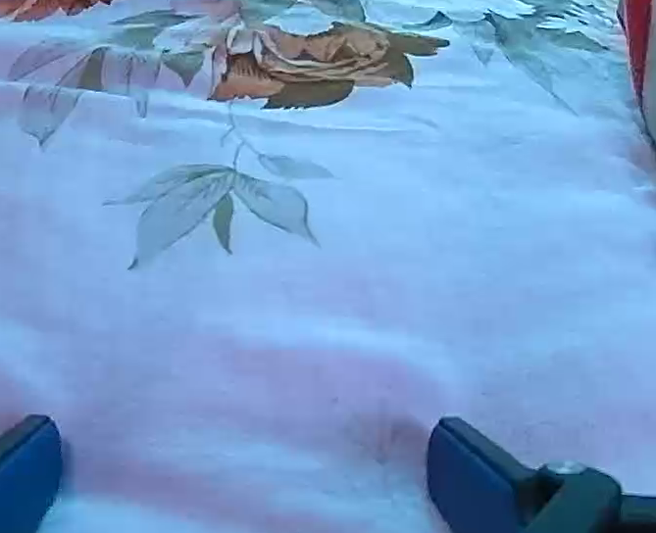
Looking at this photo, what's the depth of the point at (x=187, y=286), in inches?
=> The point at (x=187, y=286) sits about 6.8 inches away.
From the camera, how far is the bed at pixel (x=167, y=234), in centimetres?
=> The depth is 18.8 centimetres.
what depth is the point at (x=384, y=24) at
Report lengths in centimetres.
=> The camera is 35.2 centimetres from the point at (x=384, y=24).
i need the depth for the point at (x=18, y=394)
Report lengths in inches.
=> About 5.5 inches.
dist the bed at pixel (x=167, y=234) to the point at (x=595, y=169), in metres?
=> Around 0.151 metres.
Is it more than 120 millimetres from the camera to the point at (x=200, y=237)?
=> Yes.
